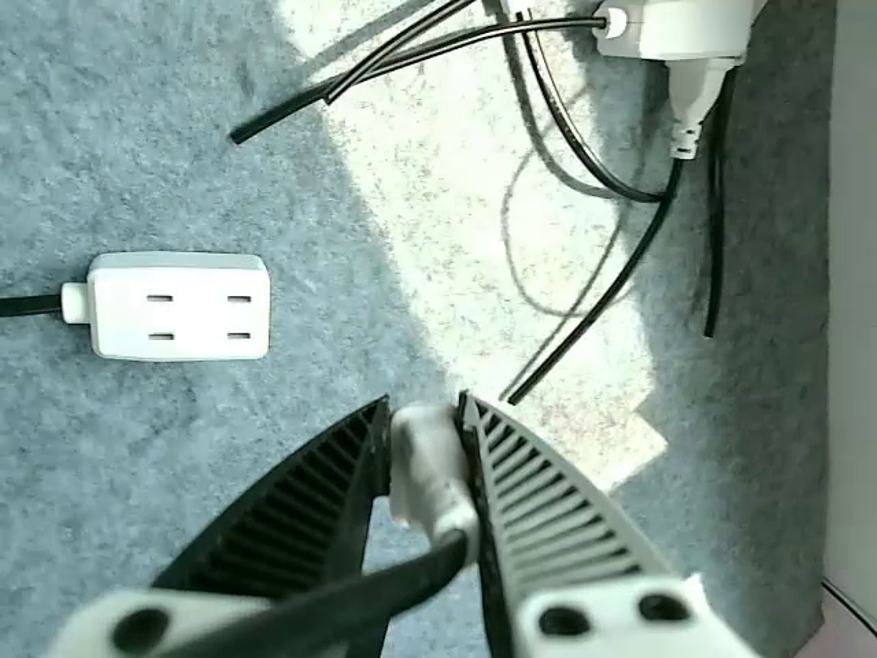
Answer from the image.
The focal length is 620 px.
the white outlet block at (180,306) aperture needed:
1.4 inches
straight-line distance the white outlet block at (180,306) to the white plug at (422,473):
4.8 inches
